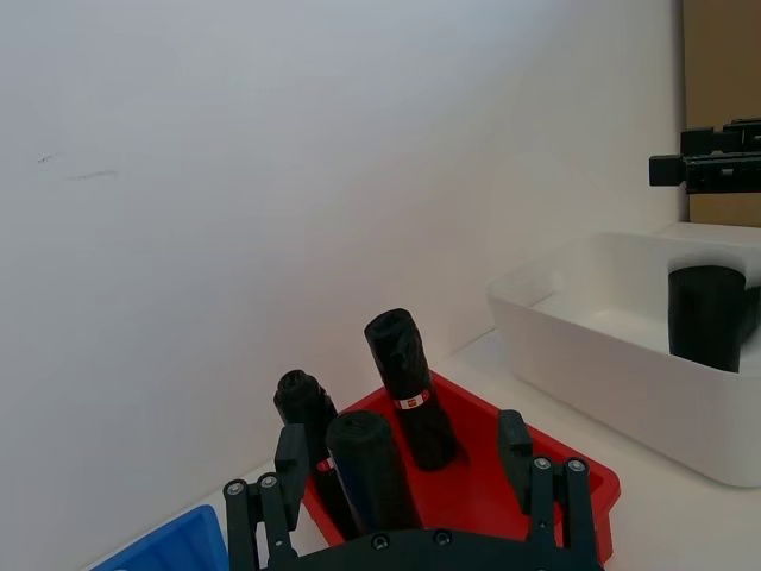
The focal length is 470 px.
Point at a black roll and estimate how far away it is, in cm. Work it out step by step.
Pixel: (371, 469)
Edges: (341, 483), (402, 463)
Apparent size = sqrt((402 - 341)^2 + (483 - 463)^2) = 64 px
Actual size: about 3.9 cm
Depth = focal length * actual size / apparent size = 470 * 3.9 / 64 = 28.6 cm
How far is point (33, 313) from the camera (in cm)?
40.8
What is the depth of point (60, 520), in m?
0.447
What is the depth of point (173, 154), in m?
0.441
